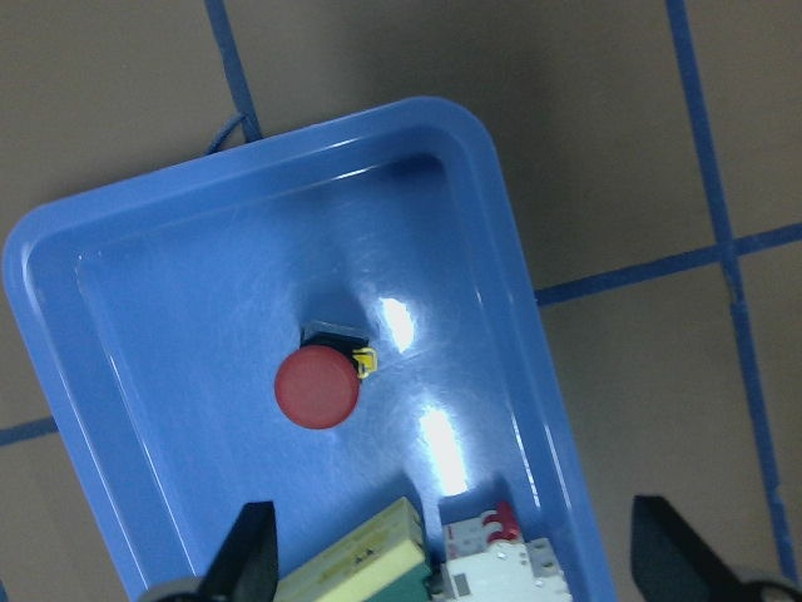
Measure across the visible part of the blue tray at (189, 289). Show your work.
Physical size ≈ 25.3 cm
Edges: (76, 468), (545, 341)
Apparent size = √((545 - 76)² + (468 - 341)²) = 486 px
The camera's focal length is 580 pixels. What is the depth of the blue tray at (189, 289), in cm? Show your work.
Depth = focal length × physical size / apparent size = 580 × 25.3 / 486 = 30.2 cm
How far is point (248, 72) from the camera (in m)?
0.307
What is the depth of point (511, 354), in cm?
31.1
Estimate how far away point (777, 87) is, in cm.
31.2
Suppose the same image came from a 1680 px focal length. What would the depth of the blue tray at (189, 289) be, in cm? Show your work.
Depth = focal length × physical size / apparent size = 1680 × 25.3 / 486 = 87.5 cm
